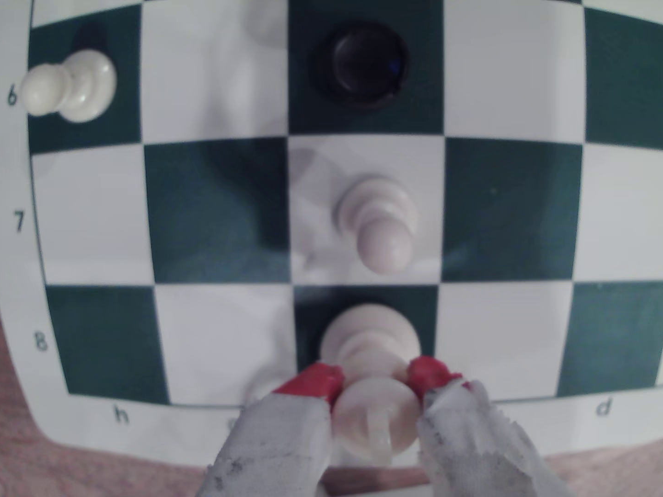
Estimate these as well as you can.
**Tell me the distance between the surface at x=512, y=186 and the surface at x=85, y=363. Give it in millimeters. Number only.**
129

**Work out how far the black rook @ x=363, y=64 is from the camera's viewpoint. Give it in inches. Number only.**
3.6

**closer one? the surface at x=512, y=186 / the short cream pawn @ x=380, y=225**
short cream pawn @ x=380, y=225

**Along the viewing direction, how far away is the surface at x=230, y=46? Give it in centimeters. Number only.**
12.4

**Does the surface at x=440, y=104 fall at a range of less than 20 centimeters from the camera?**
Yes.

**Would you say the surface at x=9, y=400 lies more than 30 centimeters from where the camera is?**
No.

